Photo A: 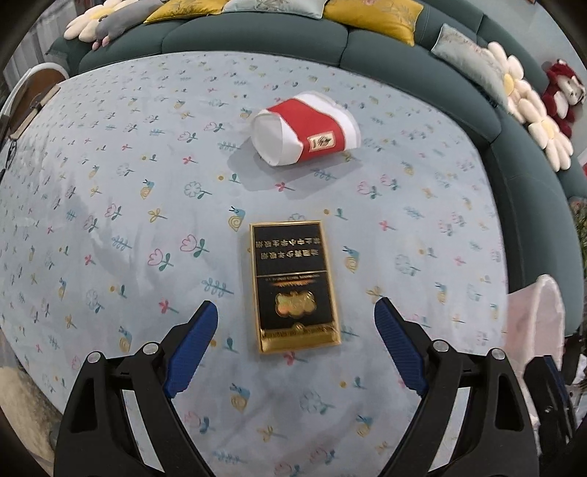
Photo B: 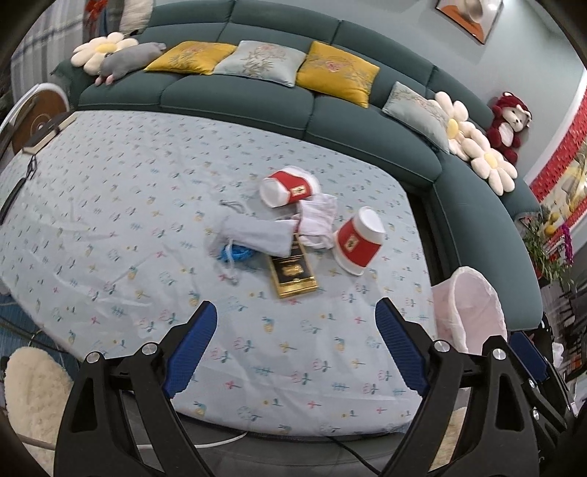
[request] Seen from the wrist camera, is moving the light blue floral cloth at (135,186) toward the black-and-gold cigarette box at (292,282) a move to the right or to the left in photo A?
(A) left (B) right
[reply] B
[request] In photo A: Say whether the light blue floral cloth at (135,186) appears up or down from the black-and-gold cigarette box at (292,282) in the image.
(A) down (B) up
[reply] B
